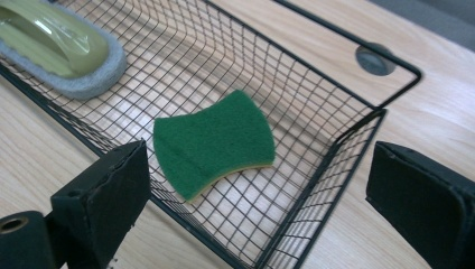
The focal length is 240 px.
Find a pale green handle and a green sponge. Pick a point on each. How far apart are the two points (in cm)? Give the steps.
Pale green handle: at (62, 47), depth ≈ 21.4 cm
Green sponge: at (214, 144), depth ≈ 20.9 cm
Gap across the image ≈ 16.0 cm
Depth gap = 21.4 − 20.9 = 0.5 cm
Distance = √(gap across the image² + depth gap²) = √(16.0² + 0.5²) = 16.0 cm
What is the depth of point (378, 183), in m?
0.09
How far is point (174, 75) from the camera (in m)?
0.26
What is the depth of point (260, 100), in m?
0.26
